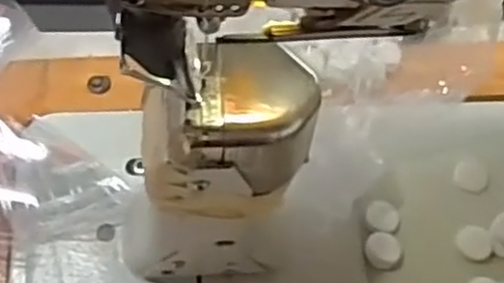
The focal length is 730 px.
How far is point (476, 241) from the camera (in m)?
0.449
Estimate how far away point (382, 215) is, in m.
0.459
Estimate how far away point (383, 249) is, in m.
0.442
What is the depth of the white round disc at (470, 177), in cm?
48.1
